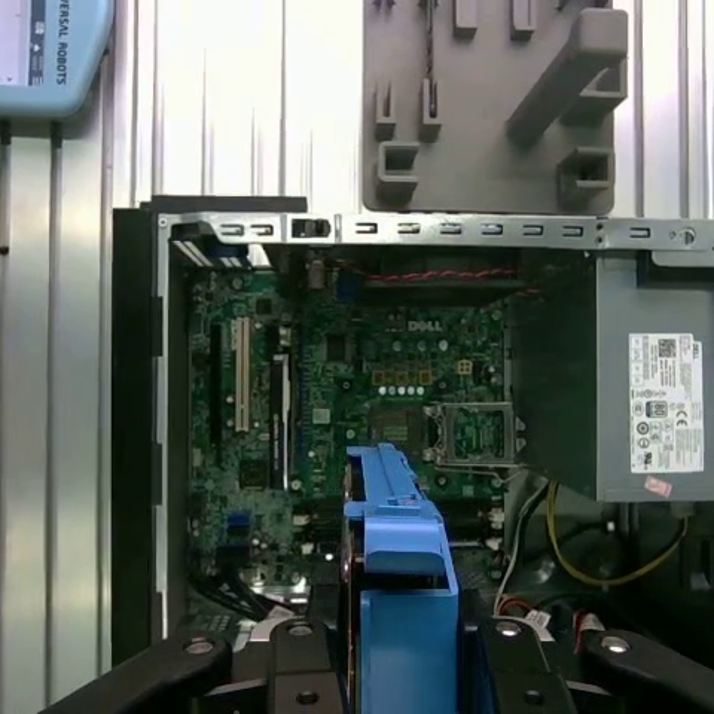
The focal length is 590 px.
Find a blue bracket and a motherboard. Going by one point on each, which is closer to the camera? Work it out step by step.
Blue bracket: pixel (409, 603), depth ≈ 12.7 cm
Motherboard: pixel (307, 372), depth ≈ 45.8 cm
Compare the depths: 12.7 < 45.8
Closer to the camera: blue bracket
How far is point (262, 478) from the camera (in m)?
0.45
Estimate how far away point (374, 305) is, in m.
0.45
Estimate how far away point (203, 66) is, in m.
0.48
